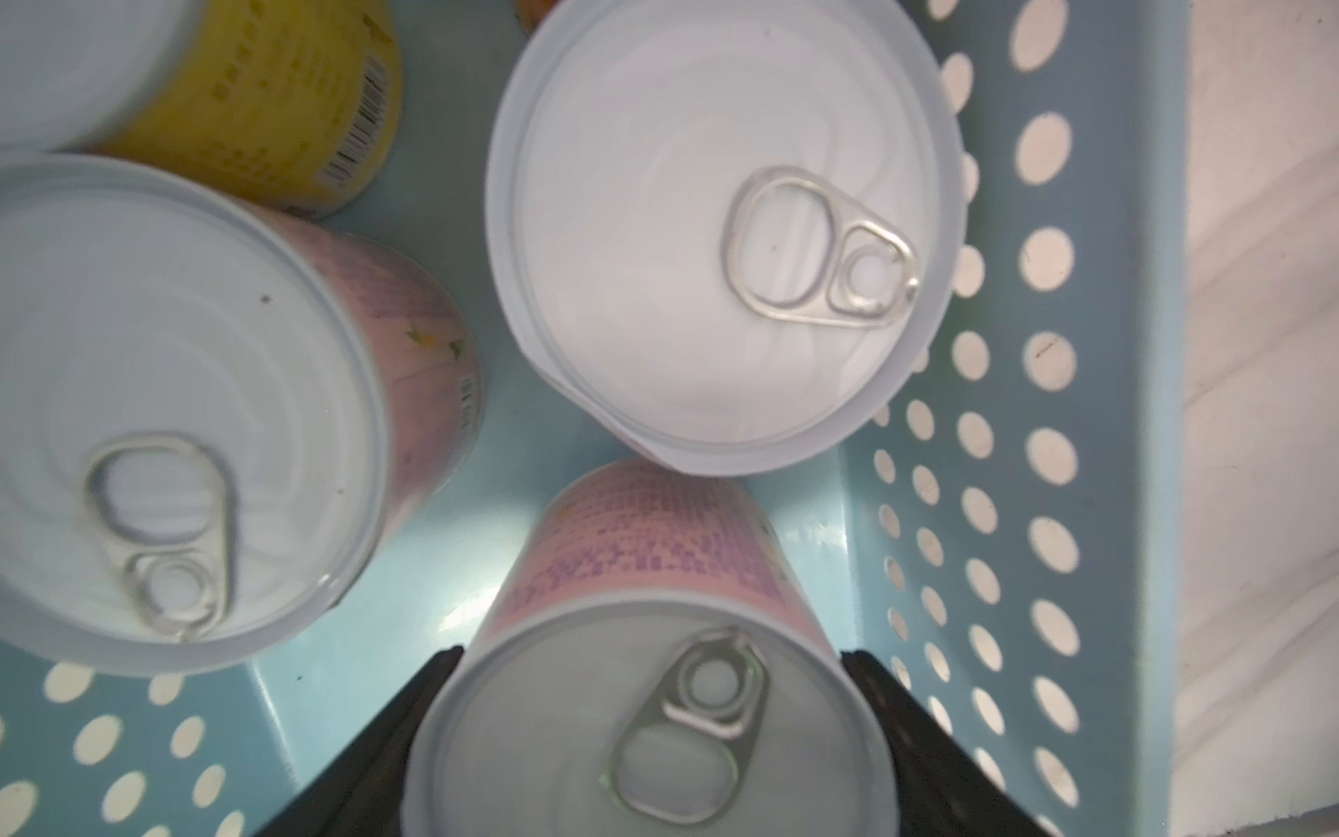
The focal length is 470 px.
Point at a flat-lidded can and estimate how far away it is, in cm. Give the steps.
Pixel: (239, 364)
Opposite edges: (240, 202), (240, 660)
Span in pixels = 660 - 202 = 458 px
Physical span ≈ 7.0 cm
Distance = focal length * physical span / span in pixels = 470 * 7.0 / 458 = 7.2 cm
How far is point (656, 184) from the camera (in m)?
0.07
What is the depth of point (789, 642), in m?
0.07
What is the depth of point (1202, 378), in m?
0.16
